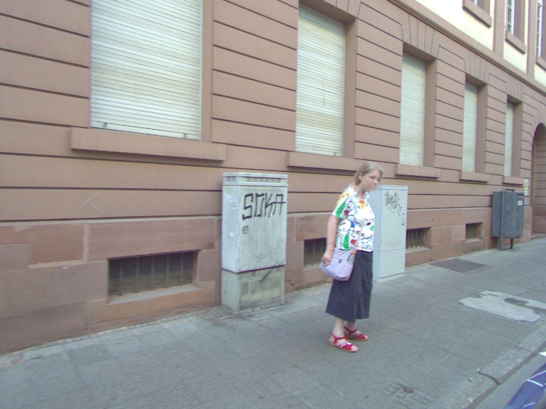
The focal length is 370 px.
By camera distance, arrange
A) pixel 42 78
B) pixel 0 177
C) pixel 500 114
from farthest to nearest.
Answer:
pixel 500 114 > pixel 42 78 > pixel 0 177

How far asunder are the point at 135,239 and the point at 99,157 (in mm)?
831

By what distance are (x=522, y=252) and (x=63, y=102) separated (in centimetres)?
994

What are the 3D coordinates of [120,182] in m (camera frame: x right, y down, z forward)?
(-1.50, -0.21, 3.48)

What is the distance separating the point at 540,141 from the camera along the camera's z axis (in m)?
13.5

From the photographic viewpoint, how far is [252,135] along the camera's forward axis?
4541 mm

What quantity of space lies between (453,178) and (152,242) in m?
7.00

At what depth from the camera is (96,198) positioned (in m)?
3.32

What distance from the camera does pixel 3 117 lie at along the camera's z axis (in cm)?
283

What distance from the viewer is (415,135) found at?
25.2 ft

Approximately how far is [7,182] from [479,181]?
9.56 metres

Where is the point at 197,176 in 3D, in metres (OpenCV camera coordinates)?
(-0.85, -0.30, 4.04)

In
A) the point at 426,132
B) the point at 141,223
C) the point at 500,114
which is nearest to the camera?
the point at 141,223

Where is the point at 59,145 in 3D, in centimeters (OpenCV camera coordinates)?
(-189, -50, 310)

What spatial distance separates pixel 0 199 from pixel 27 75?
1.03 m

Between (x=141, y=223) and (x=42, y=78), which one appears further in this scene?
(x=141, y=223)

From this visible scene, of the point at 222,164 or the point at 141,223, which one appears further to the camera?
the point at 222,164

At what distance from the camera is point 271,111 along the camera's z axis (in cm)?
475

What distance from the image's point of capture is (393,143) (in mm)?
6693

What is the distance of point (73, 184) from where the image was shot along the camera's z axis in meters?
3.19

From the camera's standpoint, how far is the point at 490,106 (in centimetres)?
956

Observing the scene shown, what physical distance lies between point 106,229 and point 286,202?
2.39 metres

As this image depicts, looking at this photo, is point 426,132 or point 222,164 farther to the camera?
point 426,132
